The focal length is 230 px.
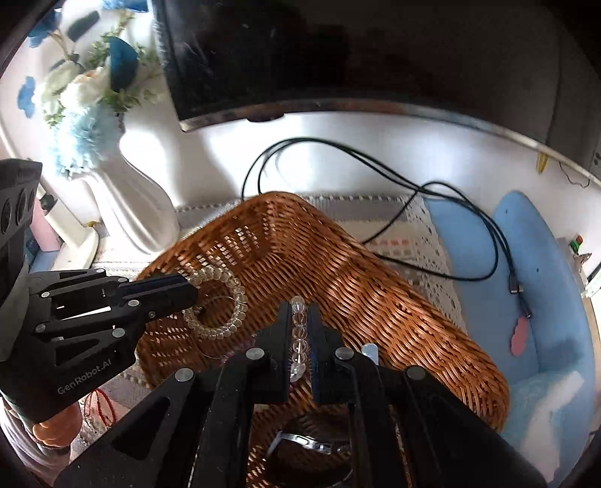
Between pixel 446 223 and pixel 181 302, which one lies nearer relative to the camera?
pixel 181 302

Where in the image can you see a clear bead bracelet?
(299, 330)

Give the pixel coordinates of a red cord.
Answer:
(99, 407)

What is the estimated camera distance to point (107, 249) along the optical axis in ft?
0.971

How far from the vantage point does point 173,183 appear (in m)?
0.294

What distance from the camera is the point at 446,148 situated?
233mm

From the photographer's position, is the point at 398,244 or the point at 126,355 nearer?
the point at 126,355

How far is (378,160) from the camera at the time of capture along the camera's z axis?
0.264 metres

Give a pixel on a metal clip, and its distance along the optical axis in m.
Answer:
(304, 441), 0.099 m

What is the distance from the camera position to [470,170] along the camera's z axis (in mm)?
247

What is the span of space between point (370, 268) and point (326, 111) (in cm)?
11.3

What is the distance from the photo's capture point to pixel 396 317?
15.3 cm

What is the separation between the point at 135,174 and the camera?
20.2cm

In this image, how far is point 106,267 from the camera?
0.274 meters

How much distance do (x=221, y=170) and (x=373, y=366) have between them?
0.947 ft

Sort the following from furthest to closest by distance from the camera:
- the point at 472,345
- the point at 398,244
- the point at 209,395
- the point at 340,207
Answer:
the point at 340,207, the point at 398,244, the point at 472,345, the point at 209,395

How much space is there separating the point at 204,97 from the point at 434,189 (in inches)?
11.94

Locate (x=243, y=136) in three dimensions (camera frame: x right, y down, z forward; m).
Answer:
(-0.067, -0.136, 0.247)

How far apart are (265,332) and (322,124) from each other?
230mm

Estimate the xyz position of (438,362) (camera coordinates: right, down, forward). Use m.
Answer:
(0.101, 0.082, 0.131)
